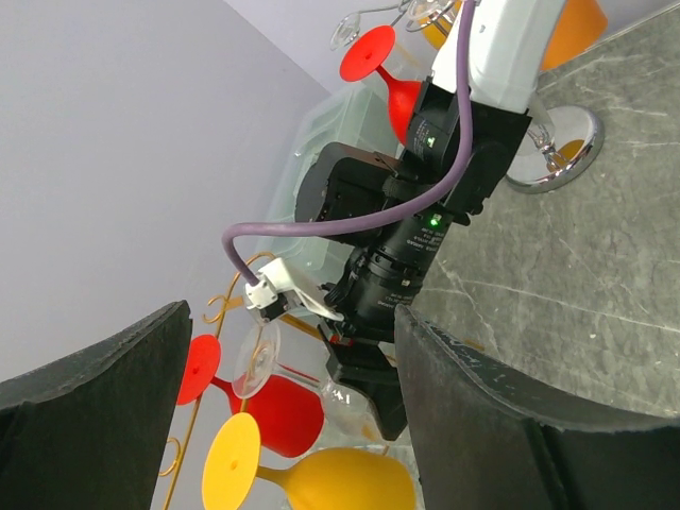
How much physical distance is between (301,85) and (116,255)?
1.759 feet

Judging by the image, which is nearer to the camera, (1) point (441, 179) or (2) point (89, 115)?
(1) point (441, 179)

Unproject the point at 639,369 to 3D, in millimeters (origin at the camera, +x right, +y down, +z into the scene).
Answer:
(306, 117, 487)

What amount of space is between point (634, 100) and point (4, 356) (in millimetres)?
910

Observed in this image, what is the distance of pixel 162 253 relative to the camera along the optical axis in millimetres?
722

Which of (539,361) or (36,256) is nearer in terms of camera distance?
(539,361)

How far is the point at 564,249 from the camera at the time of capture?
0.615m

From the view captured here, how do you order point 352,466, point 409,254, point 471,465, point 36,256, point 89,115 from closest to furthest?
1. point 471,465
2. point 409,254
3. point 352,466
4. point 36,256
5. point 89,115

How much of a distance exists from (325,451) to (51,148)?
58.2 cm

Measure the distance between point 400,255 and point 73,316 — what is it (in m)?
0.508

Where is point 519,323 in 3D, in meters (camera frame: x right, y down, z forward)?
(0.231, 0.089, 0.609)

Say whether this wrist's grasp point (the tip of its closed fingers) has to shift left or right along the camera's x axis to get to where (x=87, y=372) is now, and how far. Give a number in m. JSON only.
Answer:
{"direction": "left", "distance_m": 0.032}

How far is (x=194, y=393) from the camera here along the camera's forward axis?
1.411ft

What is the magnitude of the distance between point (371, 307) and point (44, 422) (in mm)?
320

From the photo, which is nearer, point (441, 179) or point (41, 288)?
point (441, 179)

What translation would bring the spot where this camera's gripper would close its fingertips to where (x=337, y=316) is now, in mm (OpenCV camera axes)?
(14, 31, 224)

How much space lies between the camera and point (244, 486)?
0.320 metres

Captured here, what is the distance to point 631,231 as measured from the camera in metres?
0.562

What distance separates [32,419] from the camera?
0.062 meters

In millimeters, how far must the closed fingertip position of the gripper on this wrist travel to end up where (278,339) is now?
242

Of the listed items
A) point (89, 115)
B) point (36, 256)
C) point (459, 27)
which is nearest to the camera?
point (459, 27)

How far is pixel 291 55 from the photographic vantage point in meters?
0.961

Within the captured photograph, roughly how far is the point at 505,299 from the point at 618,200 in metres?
0.184

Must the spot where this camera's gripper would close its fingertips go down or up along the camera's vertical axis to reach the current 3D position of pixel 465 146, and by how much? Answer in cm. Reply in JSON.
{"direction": "up", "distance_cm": 9.3}

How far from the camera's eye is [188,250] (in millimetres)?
752

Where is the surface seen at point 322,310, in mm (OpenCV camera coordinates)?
(-15, 45, 372)

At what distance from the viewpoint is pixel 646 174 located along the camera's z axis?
1.911 ft
